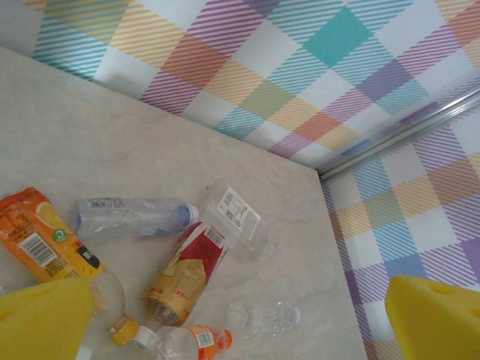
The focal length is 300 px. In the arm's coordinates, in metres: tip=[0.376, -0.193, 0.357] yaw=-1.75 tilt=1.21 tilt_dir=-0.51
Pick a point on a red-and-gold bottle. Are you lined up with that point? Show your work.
Red-and-gold bottle: at (187, 274)
Spot straight below the gripper: below the picture
Error right in the picture ≈ 0.141 m
Error up in the picture ≈ 0.107 m
Picture right, in the arm's axes = (cos(yaw), sin(yaw)) = (cos(-1.75), sin(-1.75)) = (-0.178, -0.984)
Picture up, in the arm's axes = (-sin(yaw), cos(yaw)) = (0.984, -0.178)
Move = error right × picture right + error up × picture up = 0.141 × (-0.178, -0.984) + 0.107 × (0.984, -0.178) = (0.080, -0.158) m
New position = tip + move = (0.376, -0.193) + (0.080, -0.158) = (0.456, -0.351) m
Length of the move = √(0.080² + (-0.158)²) = 0.177 m
Lined up (within 0.02 m)? 0.177 ≥ 0.02, so no
